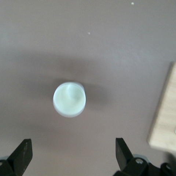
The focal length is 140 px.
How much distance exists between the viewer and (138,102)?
395 mm

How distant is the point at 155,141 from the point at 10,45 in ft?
1.62

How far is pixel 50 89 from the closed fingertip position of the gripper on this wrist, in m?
0.27

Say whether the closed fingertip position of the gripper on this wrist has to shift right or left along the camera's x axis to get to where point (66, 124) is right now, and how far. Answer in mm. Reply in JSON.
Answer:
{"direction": "left", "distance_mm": 49}

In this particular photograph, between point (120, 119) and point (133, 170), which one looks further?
point (120, 119)

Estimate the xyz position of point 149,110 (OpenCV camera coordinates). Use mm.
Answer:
(171, 63, 397)

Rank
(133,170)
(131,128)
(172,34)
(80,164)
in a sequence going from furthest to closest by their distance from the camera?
(80,164) > (131,128) > (172,34) > (133,170)

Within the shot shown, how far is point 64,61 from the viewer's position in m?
0.39

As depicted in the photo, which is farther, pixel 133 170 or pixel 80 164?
pixel 80 164

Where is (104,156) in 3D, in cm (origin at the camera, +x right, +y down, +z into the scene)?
(5.0, 21.0, 43.3)

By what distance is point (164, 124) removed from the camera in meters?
0.40

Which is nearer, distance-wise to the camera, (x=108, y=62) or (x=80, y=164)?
(x=108, y=62)

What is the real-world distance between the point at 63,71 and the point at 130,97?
0.651 feet

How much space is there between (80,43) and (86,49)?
0.077 feet

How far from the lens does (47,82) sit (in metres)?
0.40

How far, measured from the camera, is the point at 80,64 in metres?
0.39

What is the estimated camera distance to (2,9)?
1.233 ft

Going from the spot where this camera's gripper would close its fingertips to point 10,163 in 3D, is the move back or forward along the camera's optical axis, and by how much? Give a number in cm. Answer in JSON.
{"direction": "back", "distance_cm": 5.4}

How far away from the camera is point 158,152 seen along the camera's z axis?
0.42 meters

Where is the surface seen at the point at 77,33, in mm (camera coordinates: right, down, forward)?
(-29, -144, 374)

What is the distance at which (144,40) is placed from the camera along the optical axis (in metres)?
0.37

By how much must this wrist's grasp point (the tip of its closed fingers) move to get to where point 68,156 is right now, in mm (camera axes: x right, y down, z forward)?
(-45, 155, 279)

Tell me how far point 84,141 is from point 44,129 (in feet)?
0.42

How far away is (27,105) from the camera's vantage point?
1.382 feet

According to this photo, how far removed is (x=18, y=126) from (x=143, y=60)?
1.359ft

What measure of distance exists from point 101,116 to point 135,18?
272 millimetres

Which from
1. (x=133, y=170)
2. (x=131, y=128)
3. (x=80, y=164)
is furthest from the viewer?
(x=80, y=164)
